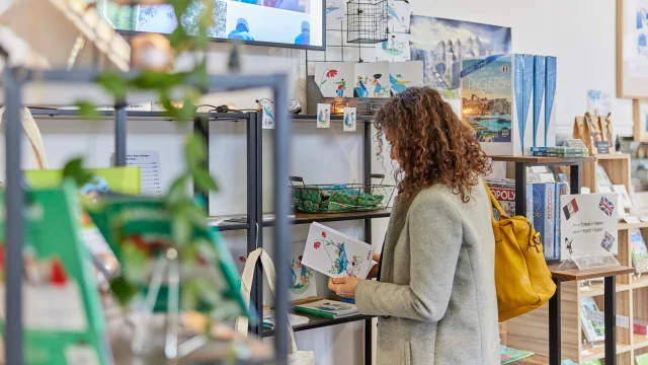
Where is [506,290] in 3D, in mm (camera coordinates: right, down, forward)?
(618, 365, 2584)

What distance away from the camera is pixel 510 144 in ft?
10.7

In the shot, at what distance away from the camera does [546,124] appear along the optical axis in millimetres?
3406

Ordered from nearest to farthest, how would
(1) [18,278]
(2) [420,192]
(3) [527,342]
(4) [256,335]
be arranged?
(1) [18,278], (2) [420,192], (4) [256,335], (3) [527,342]

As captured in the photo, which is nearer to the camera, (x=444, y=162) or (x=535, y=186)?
(x=444, y=162)

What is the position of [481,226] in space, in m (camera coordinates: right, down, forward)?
(0.46, 0.13, 2.25)

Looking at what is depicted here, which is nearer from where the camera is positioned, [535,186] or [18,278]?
[18,278]

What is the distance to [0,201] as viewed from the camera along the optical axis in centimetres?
71

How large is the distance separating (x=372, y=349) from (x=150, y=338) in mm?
2922

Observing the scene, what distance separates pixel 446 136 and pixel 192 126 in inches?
45.7

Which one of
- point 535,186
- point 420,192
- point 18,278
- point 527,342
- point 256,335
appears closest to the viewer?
point 18,278

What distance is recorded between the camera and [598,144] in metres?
4.30

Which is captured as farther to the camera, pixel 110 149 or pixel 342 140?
pixel 342 140

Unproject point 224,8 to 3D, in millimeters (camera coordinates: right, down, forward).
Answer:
(-383, -666, 2930)

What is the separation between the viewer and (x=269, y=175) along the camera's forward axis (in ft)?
10.6

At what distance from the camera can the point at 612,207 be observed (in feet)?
10.7

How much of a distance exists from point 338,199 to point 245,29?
0.77 m

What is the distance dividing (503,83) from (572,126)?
1.33 m

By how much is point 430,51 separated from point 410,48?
14 cm

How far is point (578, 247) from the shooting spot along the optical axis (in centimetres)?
319

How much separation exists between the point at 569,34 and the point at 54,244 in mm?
4263

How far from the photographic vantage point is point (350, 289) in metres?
2.48

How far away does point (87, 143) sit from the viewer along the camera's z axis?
2746 millimetres
